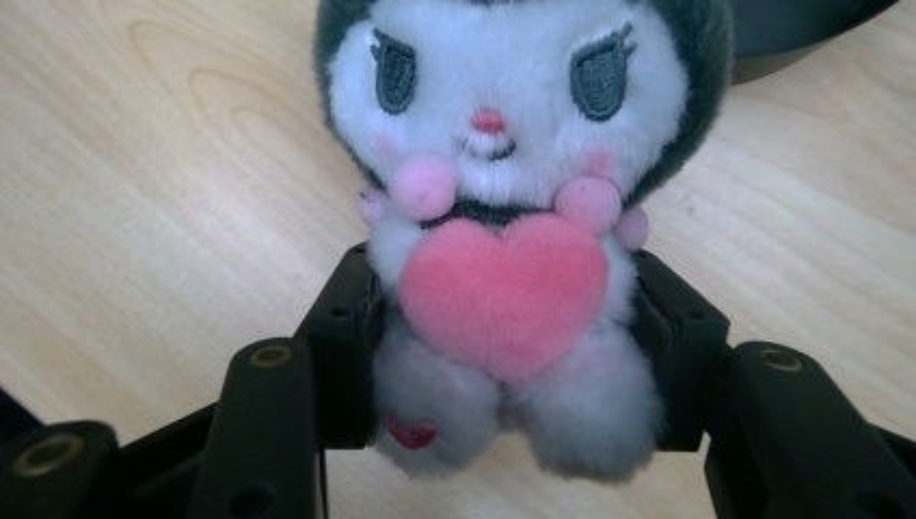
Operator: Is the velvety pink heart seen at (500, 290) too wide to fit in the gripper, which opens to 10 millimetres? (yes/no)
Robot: yes
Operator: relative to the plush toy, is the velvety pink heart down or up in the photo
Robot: down
